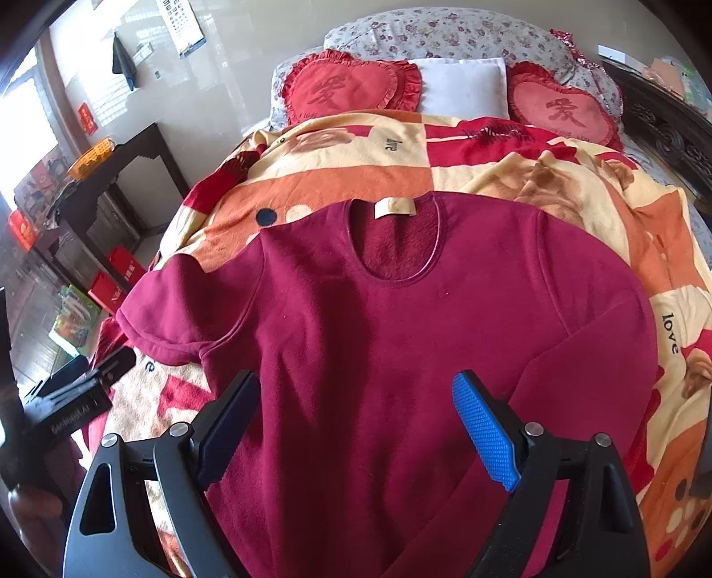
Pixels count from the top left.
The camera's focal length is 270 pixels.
<question>The spot at (495, 201) is it farther from camera than the spot at (291, 97)? Write 1 for yes and 0 for no.</question>
<answer>0</answer>
<question>The spot at (532, 490) is it farther from camera than the spot at (570, 311)? Write 1 for yes and 0 for no.</question>
<answer>0</answer>
<question>How far away does the spot at (360, 226) sit from the point where this was shot, in centimeters? Number only.</question>
<answer>29.9</answer>
<question>Using depth, how far is the spot at (495, 201) from the spot at (548, 171), in centimeters? Number only.</question>
<answer>12.7</answer>
